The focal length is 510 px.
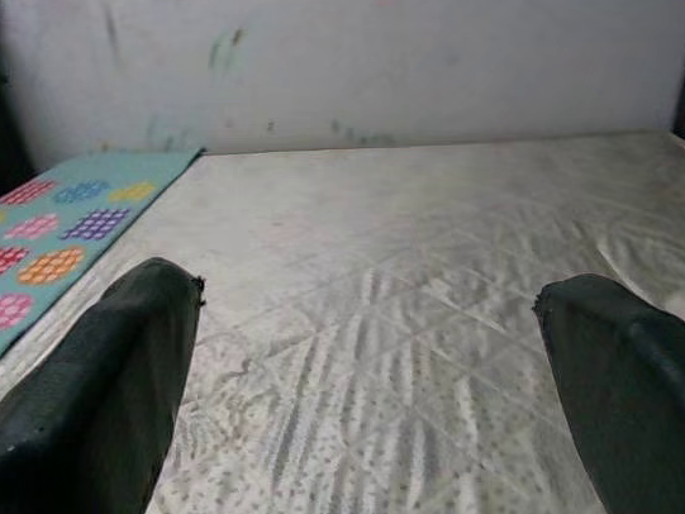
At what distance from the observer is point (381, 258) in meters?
0.911

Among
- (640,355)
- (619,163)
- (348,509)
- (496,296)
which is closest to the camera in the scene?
(640,355)

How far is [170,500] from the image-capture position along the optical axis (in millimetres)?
537

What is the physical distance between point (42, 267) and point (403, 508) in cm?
84.7

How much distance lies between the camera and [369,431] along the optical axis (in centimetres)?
59.2

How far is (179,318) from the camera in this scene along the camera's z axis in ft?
0.290

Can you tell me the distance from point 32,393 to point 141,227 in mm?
1145

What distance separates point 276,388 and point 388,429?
0.158 metres

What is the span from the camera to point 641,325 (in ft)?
0.252

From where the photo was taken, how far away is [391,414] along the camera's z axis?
61.2 cm

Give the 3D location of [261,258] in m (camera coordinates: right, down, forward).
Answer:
(-0.151, 0.004, 0.951)

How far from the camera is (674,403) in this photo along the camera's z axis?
6.7 centimetres

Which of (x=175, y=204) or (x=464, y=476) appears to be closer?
(x=464, y=476)

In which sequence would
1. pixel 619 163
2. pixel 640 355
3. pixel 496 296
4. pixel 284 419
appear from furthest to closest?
pixel 619 163 → pixel 496 296 → pixel 284 419 → pixel 640 355

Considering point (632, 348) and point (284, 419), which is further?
point (284, 419)

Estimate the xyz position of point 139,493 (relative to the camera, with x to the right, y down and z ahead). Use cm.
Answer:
(-3.0, 3.4, 7.4)

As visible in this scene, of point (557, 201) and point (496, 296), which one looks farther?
point (557, 201)

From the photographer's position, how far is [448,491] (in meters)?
0.521

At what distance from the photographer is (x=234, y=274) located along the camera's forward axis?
917mm

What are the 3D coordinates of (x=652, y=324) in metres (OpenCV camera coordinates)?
(0.045, 0.010, 0.077)

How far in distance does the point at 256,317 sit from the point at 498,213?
20.37 inches

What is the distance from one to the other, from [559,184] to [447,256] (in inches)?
14.44

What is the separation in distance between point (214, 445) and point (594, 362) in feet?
1.904
